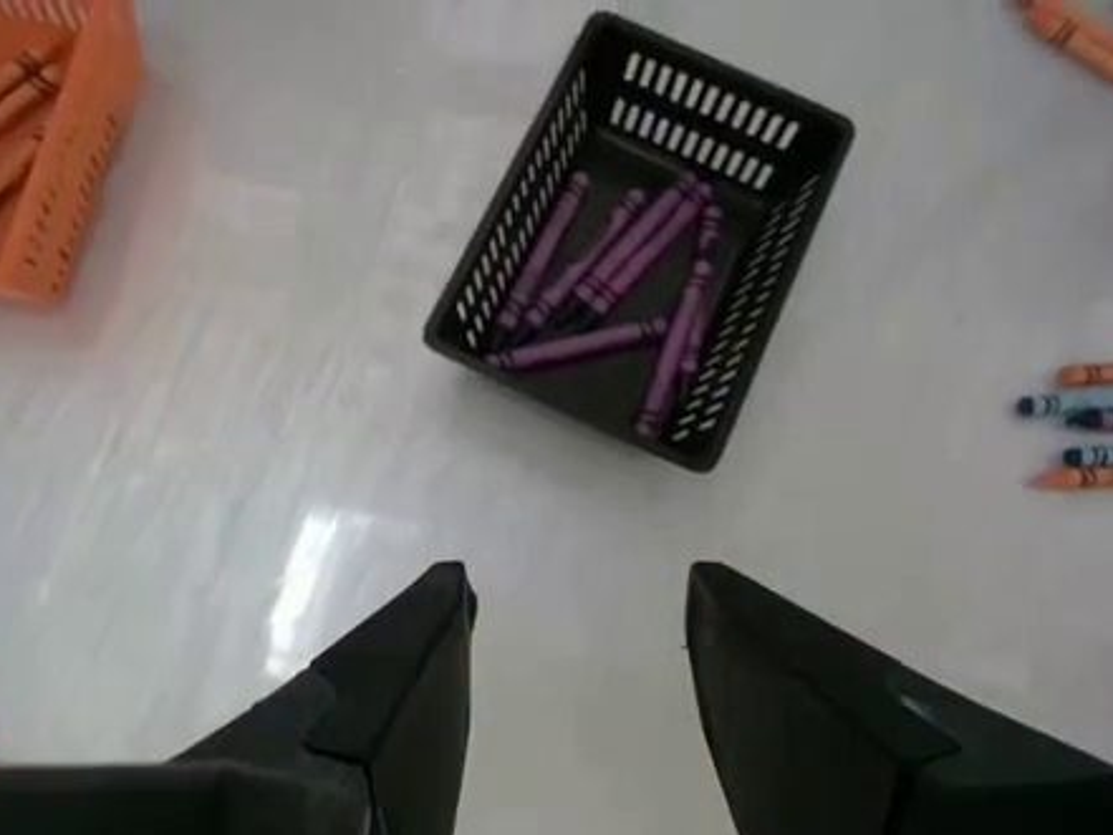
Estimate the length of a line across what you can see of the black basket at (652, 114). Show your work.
Physical size ≈ 11.0 cm
Opposite edges: (506, 177), (783, 300)
Size in the image = √((783 - 506)² + (300 - 177)²) = 303 px
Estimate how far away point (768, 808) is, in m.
0.081
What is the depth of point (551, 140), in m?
0.317
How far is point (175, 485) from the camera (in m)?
0.324
